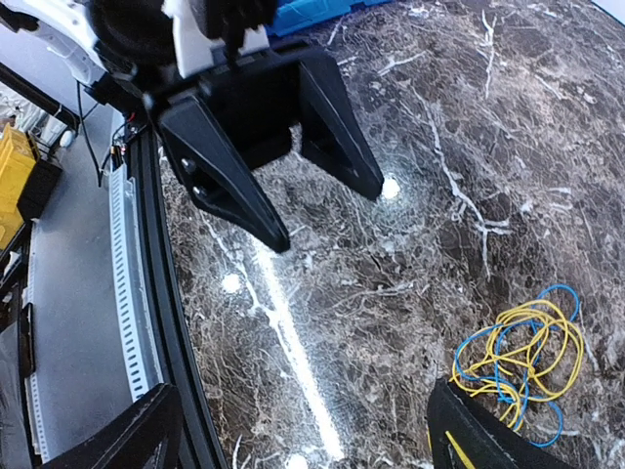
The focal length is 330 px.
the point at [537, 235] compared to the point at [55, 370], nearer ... the point at [537, 235]
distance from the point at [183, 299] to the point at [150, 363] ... 3.8 in
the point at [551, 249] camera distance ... 9.3 in
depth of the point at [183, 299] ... 15.1 in
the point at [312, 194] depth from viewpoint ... 14.0 in
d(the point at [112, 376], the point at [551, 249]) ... 21.4 in
